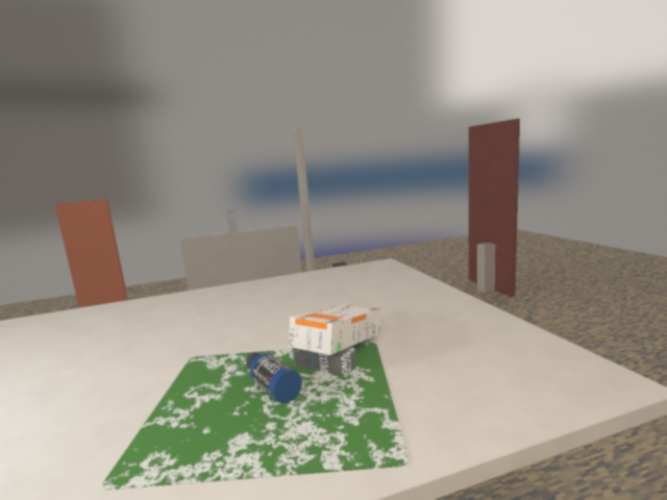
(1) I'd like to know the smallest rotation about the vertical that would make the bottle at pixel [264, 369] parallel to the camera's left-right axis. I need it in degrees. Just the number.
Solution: 52
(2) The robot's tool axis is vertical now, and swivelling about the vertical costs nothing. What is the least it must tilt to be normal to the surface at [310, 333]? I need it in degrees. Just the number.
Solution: 76
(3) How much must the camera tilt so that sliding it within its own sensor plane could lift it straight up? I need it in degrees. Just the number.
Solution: 13
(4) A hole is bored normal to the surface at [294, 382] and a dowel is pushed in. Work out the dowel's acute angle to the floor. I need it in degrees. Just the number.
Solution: 0
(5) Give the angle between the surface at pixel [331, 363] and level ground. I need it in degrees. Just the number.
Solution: 90
